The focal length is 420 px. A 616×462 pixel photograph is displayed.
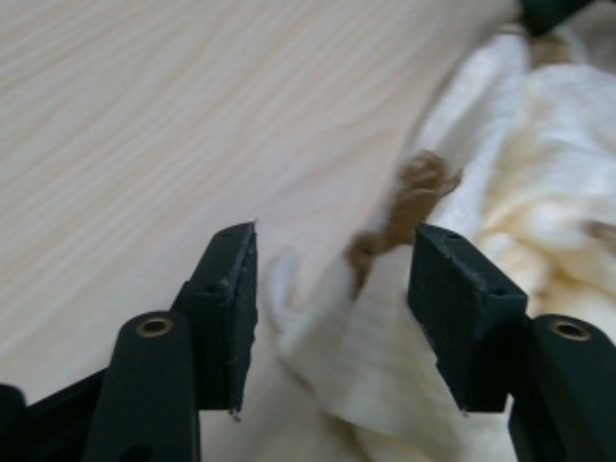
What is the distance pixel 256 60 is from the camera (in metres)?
0.232

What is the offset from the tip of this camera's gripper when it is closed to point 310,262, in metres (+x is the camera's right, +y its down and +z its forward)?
(-0.006, 0.005, 0.056)

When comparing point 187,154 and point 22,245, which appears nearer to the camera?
point 22,245

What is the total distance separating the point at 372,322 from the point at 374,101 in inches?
5.65

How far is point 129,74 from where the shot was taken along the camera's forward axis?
0.217m

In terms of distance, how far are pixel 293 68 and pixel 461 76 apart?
0.289 ft

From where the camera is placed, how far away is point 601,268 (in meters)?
0.127

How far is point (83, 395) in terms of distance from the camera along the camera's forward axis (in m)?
0.062

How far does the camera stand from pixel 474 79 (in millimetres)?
206

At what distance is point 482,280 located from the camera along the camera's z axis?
75mm

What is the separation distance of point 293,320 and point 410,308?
6.3 centimetres

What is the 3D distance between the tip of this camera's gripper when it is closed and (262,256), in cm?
6.1

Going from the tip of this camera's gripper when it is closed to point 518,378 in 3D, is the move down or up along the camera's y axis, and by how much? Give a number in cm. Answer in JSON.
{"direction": "down", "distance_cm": 1.8}

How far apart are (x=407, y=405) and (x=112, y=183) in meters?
0.149

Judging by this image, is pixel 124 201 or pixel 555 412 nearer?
pixel 555 412

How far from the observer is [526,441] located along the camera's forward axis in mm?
67

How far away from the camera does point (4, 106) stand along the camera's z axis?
7.80 inches

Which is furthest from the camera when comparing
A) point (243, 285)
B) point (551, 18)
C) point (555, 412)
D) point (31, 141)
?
point (551, 18)

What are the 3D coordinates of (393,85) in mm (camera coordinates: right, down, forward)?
(47, -80, 231)

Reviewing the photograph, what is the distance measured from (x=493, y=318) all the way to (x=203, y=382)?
0.052m

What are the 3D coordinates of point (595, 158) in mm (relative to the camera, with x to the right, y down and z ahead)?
(108, -27, 159)

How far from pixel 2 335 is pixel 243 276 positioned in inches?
4.50

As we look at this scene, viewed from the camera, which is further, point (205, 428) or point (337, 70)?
point (337, 70)

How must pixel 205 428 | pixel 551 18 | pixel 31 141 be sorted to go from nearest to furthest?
pixel 205 428 → pixel 31 141 → pixel 551 18

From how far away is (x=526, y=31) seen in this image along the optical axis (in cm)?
23.2

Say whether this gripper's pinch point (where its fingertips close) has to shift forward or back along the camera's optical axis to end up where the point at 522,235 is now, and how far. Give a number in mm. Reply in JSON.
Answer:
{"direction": "forward", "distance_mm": 21}

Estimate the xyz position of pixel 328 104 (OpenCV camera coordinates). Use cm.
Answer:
(1.0, -6.6, 21.9)
